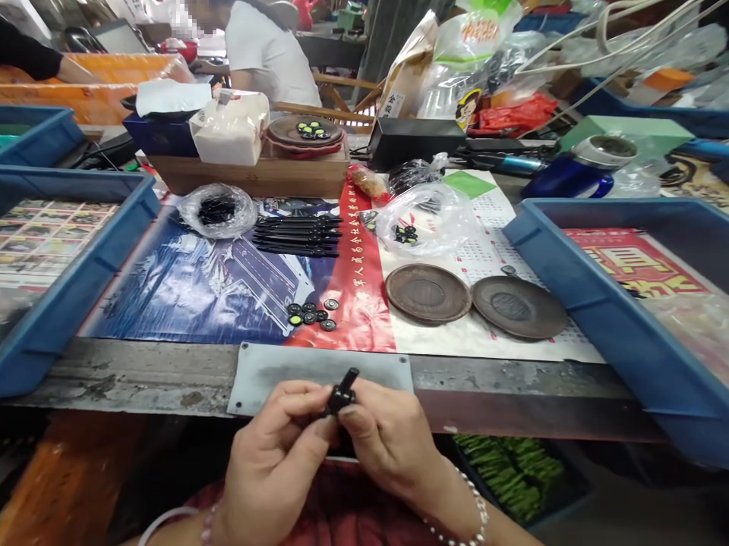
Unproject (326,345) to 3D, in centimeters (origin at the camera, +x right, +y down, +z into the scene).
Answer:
(-4.7, 11.9, 29.5)

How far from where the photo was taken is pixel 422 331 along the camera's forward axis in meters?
0.345

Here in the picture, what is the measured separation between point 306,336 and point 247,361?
0.080 meters

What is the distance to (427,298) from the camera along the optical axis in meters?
0.376

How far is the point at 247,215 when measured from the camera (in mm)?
362

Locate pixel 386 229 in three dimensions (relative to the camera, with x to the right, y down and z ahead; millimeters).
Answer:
(28, -84, 371)

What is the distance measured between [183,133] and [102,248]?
9.80 inches

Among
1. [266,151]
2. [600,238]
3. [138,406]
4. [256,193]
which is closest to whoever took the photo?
[138,406]

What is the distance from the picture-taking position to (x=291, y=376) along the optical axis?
0.855 ft

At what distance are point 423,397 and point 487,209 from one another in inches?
18.48

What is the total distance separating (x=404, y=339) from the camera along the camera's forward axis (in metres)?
0.330

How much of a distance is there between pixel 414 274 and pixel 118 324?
0.422 meters

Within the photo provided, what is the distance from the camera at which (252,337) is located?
10.88 inches

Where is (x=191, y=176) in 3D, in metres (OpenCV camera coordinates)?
(-0.317, -0.241, 0.380)

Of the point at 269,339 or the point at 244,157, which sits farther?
the point at 244,157

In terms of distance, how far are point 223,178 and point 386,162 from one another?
353 mm

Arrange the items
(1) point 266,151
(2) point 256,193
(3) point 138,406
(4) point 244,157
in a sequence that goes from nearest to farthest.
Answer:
(3) point 138,406 < (4) point 244,157 < (1) point 266,151 < (2) point 256,193

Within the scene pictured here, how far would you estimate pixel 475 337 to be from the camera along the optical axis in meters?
0.359

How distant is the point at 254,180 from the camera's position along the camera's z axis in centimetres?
39.9

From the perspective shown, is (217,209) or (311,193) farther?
(311,193)

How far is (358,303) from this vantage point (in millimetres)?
345

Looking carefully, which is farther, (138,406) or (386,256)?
(386,256)

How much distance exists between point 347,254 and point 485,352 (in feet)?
0.818
